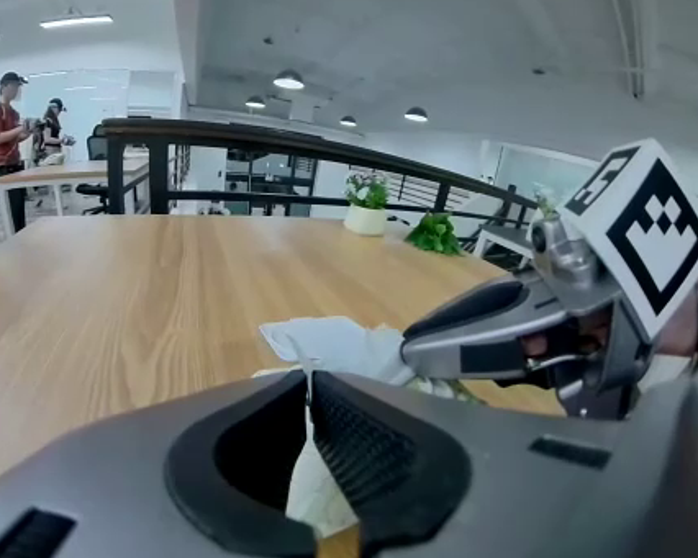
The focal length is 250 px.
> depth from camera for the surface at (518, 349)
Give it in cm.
around 12.5 cm
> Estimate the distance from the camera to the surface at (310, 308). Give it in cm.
around 33.0 cm
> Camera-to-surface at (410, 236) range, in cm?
around 73.3 cm
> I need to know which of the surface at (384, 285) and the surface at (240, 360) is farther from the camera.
the surface at (384, 285)
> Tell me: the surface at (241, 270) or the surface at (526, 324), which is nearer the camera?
the surface at (526, 324)
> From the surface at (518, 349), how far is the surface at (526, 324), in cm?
around 1.4 cm
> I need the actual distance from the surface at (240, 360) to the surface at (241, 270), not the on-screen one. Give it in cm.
around 19.4 cm
